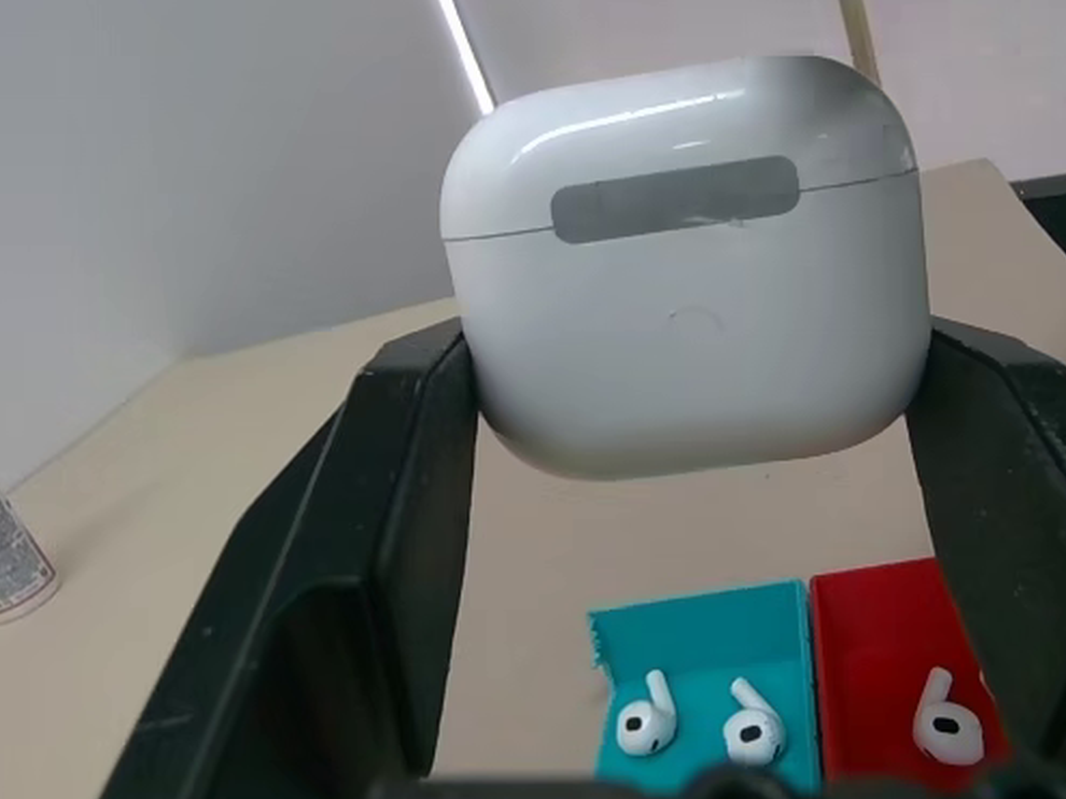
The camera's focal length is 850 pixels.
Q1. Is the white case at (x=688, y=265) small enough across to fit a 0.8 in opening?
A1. No.

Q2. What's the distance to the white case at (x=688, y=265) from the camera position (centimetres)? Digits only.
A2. 8

